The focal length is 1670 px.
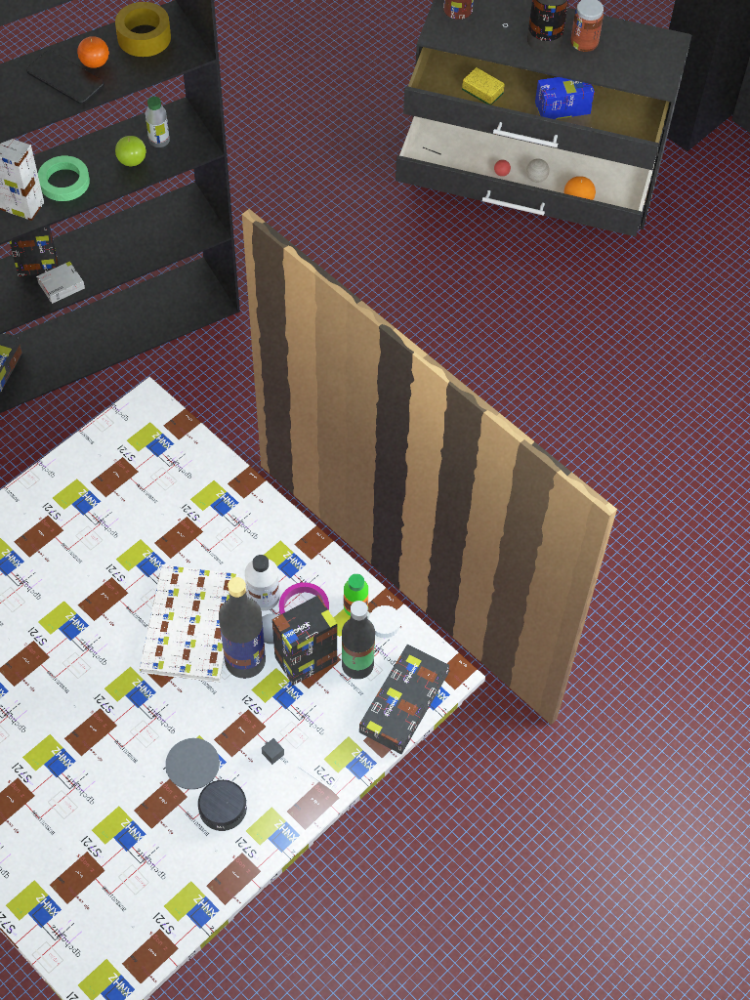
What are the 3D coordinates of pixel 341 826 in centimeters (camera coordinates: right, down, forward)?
(-7.4, 71.5, 366.1)

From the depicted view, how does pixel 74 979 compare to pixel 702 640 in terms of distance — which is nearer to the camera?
pixel 74 979

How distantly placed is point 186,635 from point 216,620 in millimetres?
63

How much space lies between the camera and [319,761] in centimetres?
300.9

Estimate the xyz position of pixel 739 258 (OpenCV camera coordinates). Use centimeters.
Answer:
(97.9, -64.8, 448.7)

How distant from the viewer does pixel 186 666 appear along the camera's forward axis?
3.078m

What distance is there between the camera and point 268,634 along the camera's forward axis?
308.2cm

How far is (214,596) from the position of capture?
3153 millimetres

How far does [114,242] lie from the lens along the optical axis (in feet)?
13.405

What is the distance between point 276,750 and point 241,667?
168mm

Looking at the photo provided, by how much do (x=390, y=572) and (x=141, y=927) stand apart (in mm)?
1295

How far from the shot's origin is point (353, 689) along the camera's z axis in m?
3.081

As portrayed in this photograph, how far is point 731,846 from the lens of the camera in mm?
3656

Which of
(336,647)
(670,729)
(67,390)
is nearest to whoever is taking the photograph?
(336,647)

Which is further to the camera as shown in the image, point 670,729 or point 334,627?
point 670,729

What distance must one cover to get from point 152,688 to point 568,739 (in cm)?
111.6

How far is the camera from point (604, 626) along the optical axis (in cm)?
392.1
